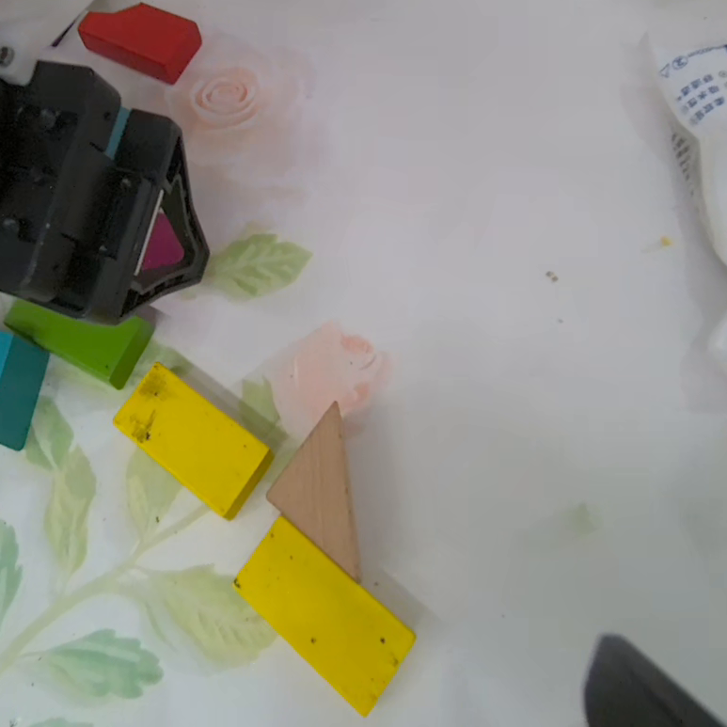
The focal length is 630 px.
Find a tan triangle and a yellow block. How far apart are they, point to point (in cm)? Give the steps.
Tan triangle: at (319, 487), depth ≈ 21.8 cm
Yellow block: at (322, 614), depth ≈ 21.7 cm
Offset across the image ≈ 4.0 cm
Depth offset = 21.8 − 21.7 = 0.1 cm
Total distance = √(offset across the image² + depth offset²) = √(4.0² + 0.1²) = 4.0 cm
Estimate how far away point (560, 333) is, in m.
0.252
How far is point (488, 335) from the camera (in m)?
0.257
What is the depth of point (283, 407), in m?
0.260
